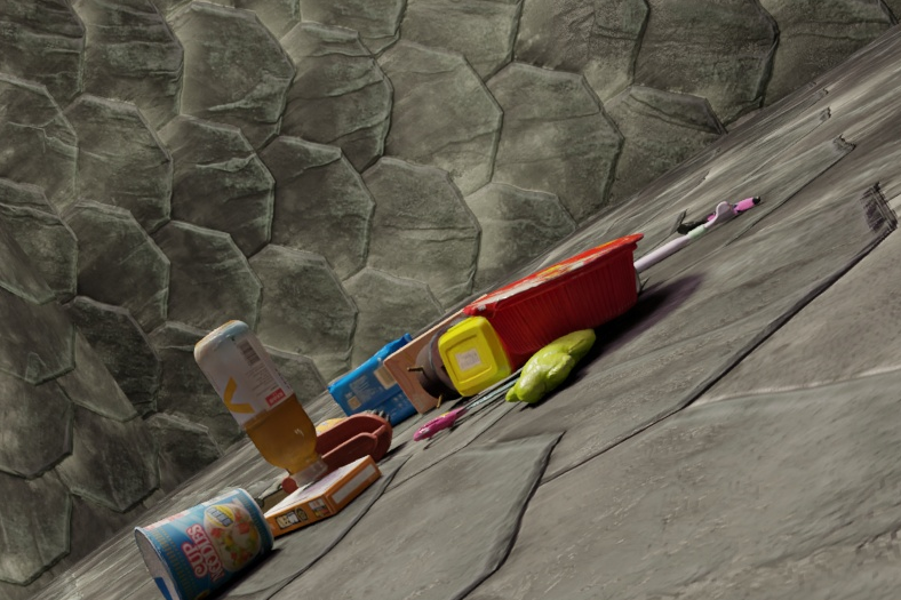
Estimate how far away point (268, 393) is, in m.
1.08
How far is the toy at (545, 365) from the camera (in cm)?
93.2
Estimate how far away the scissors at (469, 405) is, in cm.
107.7
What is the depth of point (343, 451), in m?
1.15
